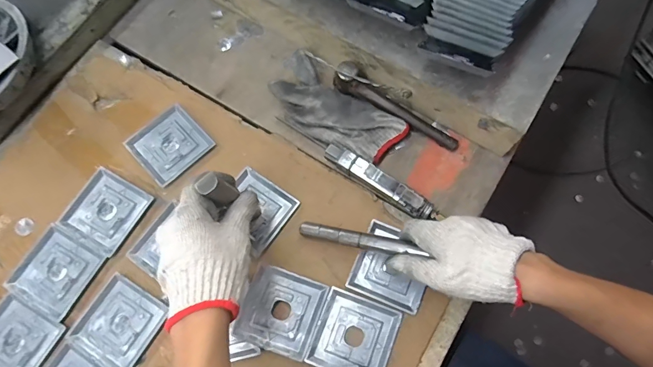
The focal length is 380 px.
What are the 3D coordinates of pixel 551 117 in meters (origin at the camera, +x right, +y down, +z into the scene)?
(0.777, -0.228, 1.252)

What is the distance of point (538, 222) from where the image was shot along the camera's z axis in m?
1.22

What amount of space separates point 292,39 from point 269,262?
0.32 metres

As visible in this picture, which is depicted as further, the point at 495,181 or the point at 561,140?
the point at 561,140

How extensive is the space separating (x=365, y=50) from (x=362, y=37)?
0.02 metres

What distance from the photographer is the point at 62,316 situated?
472 millimetres

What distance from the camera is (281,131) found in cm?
53.2

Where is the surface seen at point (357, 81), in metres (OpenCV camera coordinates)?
(0.041, -0.133, 0.496)

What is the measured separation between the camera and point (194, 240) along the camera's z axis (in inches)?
14.05

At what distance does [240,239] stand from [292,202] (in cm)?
12.0

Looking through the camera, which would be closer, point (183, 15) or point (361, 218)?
point (361, 218)

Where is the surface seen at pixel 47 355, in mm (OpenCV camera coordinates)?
(-325, 202, 459)

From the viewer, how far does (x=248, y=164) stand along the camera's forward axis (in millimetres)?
517

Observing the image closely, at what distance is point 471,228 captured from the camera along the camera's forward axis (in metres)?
0.37

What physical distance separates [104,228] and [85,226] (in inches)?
0.96

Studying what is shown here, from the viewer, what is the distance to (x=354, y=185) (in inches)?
19.44

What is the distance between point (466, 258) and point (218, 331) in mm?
237

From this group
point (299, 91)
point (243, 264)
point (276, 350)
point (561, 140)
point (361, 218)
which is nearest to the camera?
point (243, 264)

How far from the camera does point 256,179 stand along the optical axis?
0.51 meters

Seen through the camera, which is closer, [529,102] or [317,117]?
[529,102]

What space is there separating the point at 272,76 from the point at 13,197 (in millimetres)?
378

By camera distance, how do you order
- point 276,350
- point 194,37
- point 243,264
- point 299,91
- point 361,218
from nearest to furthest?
point 243,264
point 276,350
point 361,218
point 299,91
point 194,37

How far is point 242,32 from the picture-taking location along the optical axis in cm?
59.5
